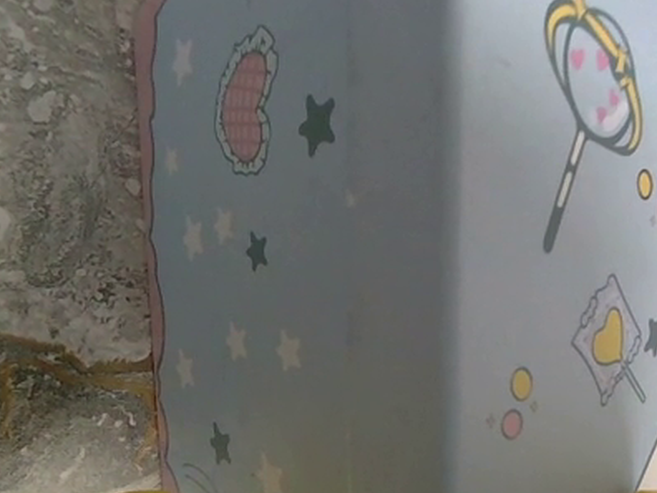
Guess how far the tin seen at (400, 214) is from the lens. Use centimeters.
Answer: 6.1 cm
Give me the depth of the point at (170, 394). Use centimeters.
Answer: 11.2 cm
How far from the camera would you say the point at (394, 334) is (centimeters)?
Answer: 6.4 cm
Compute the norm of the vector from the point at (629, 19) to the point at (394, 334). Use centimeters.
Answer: 4.3 cm
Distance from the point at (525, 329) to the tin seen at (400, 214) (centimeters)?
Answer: 1.8 cm
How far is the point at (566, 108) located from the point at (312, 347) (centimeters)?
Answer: 3.8 cm
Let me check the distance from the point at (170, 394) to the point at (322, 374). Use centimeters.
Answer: 4.7 cm
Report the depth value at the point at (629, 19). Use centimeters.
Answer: 7.0 cm
